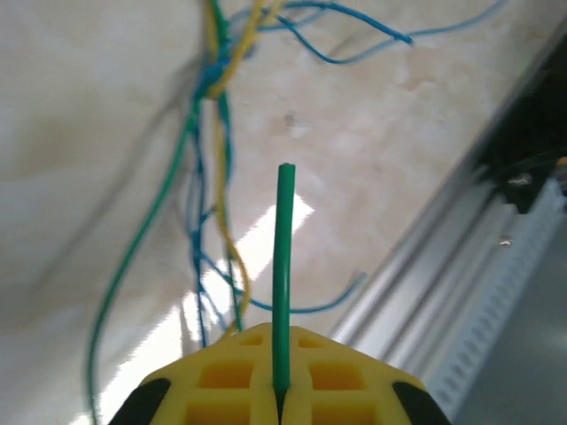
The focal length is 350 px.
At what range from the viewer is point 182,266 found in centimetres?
16.1

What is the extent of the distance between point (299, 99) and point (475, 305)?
20.6 centimetres

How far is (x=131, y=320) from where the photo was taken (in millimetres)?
150

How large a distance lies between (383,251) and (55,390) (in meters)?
0.182

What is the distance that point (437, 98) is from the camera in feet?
0.799

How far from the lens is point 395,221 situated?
8.84 inches

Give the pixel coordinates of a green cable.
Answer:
[284, 265]

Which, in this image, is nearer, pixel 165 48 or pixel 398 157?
pixel 165 48

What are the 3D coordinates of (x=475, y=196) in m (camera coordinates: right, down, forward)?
(0.151, -0.015, 0.264)

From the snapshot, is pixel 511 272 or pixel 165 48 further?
pixel 511 272

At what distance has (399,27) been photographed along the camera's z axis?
22.6cm

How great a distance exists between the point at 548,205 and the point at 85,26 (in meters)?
0.377

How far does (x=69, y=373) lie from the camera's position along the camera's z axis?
13.9 cm

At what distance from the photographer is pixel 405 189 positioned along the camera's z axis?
0.750 feet

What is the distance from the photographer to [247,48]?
0.576 feet

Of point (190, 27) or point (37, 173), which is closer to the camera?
point (37, 173)

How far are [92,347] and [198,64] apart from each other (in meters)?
0.134

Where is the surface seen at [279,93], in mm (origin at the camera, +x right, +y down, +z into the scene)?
(1, -65, 184)
